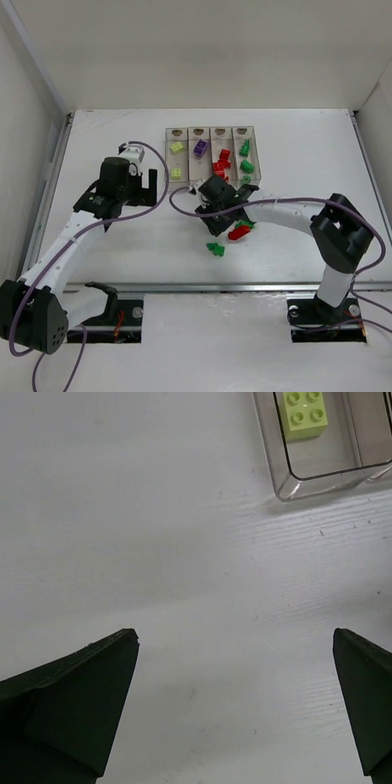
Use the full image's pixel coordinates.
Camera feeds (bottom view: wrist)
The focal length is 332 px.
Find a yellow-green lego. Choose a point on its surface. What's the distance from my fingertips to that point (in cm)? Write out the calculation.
Where the fingertips would meet: pixel (232, 635), depth ≈ 14.9 cm
Yellow-green lego: pixel (305, 409), depth ≈ 26.1 cm
Forward = object depth - fingertip depth = 26.1 - 14.9 = 11.2 cm
Right of the fingertips ≈ 5.3 cm
Down from the fingertips ≈ -16.7 cm
Total distance = √(forward² + right² + down²) = √(11.2² + 5.3² + (-16.7)²) = 20.8 cm
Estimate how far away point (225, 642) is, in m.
0.284
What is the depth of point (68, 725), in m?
0.095
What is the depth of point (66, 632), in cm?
27.5
